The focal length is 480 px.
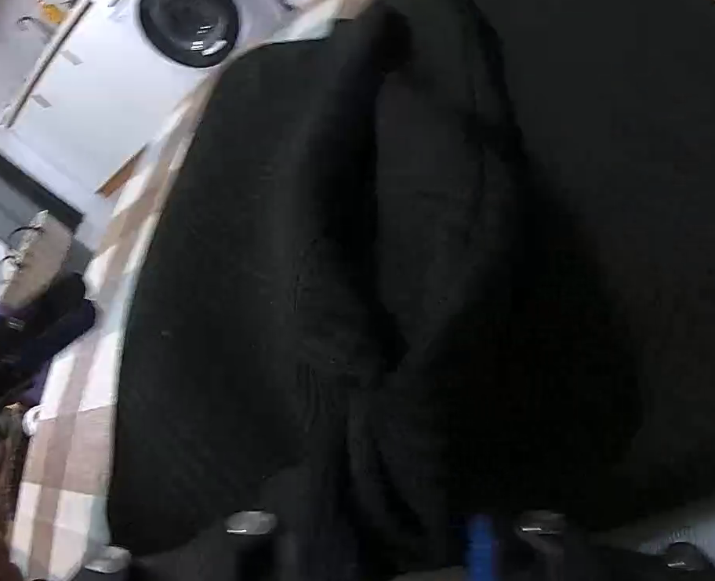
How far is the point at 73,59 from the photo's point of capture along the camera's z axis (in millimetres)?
1981

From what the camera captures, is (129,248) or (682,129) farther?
(129,248)

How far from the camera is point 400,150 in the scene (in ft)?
0.83

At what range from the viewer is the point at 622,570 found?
0.06 metres

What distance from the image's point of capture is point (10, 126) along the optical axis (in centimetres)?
233.9

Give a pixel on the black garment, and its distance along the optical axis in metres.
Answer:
(646,212), 0.127 metres

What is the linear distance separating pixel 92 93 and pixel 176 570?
2784 mm

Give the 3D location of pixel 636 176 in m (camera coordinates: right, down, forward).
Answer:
(0.090, -0.039, 0.134)

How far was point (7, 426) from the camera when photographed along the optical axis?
1.27m

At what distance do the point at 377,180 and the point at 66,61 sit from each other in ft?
8.59

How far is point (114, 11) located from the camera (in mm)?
1726

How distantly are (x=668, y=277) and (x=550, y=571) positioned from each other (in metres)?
0.09

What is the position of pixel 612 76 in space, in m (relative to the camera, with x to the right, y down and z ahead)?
(0.099, -0.087, 0.157)

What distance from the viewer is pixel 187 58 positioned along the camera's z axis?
73.62 inches

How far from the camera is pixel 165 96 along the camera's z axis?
219.3 cm

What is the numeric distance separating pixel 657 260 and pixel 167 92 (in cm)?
252.5

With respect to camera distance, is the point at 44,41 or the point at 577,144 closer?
the point at 577,144

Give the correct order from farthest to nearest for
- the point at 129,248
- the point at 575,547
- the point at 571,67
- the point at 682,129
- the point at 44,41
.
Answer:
the point at 44,41, the point at 129,248, the point at 571,67, the point at 682,129, the point at 575,547
